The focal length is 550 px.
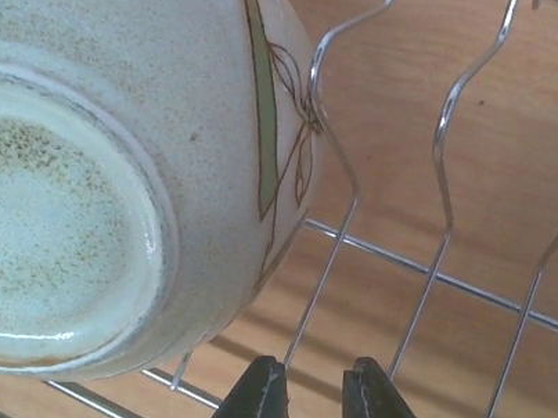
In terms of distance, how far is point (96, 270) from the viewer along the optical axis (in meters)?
0.096

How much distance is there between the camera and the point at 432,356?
18.6 centimetres

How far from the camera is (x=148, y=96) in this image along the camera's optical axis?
0.088m

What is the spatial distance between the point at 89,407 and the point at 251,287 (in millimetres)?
114

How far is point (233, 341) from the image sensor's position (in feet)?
0.641

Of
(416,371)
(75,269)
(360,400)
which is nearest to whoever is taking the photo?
(360,400)

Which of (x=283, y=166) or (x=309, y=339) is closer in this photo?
(x=283, y=166)

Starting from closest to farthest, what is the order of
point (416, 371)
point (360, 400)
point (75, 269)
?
point (360, 400), point (75, 269), point (416, 371)

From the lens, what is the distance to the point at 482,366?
0.602 ft

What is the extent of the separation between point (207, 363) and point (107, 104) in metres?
0.131

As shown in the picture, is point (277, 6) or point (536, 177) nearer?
point (277, 6)

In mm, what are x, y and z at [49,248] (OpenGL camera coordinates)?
(-39, -7, -95)

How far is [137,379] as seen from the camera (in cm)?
19.7

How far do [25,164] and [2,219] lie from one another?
1.2 cm

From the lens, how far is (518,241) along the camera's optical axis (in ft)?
0.627

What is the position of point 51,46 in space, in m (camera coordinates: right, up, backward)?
(-0.034, 0.025, -0.084)

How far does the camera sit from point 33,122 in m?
0.085

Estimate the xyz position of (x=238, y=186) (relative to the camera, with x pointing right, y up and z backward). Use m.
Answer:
(-0.007, 0.004, -0.100)

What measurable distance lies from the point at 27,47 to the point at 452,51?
0.557ft

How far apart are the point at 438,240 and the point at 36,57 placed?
0.493ft

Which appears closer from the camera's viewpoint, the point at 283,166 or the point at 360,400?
the point at 360,400

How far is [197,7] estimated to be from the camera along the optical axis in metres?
0.097
